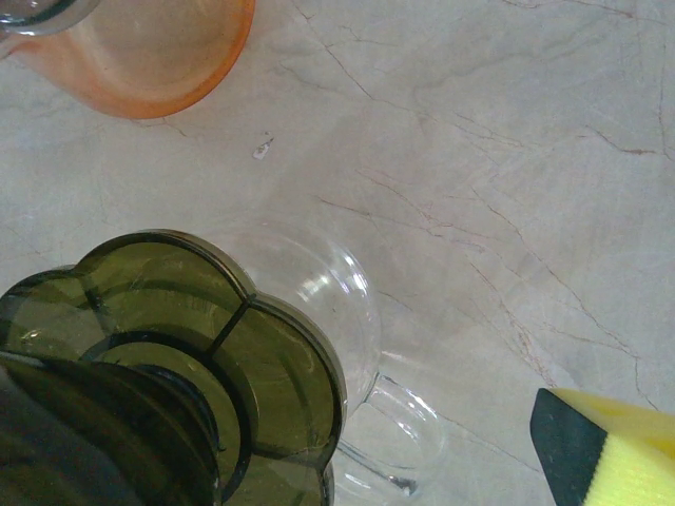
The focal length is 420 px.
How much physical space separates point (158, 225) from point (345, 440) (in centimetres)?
14.0

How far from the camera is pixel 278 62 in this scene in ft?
0.600

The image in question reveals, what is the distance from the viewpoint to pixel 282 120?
18.6 cm

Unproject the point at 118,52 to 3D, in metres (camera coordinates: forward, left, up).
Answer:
(0.190, 0.099, 0.094)

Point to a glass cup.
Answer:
[353, 317]

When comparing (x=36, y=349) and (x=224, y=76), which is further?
(x=224, y=76)

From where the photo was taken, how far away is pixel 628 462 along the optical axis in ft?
0.211

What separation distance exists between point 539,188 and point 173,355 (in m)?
0.159

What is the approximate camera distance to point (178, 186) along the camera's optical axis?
0.196 meters

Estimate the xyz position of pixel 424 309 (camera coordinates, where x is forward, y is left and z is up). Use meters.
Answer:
(0.190, -0.042, -0.025)

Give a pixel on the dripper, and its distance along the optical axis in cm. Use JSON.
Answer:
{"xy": [170, 337], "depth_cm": 9.7}

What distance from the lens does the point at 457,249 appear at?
0.185 meters

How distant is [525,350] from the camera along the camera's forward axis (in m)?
0.187

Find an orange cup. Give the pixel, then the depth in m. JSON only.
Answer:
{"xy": [159, 58], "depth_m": 0.187}

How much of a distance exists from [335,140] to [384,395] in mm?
122

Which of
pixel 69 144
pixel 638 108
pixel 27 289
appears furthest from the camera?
pixel 69 144

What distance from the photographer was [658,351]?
0.592 ft

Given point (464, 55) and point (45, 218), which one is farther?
point (45, 218)

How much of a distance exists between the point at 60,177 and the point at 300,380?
0.590ft

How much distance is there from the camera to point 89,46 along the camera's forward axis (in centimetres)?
19.1
